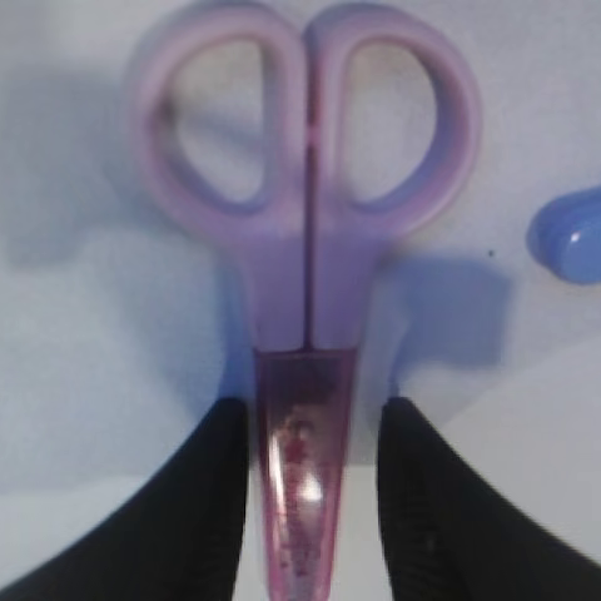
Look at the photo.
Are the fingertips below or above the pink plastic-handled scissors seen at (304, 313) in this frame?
below

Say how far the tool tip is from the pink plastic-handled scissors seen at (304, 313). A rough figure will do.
3 cm

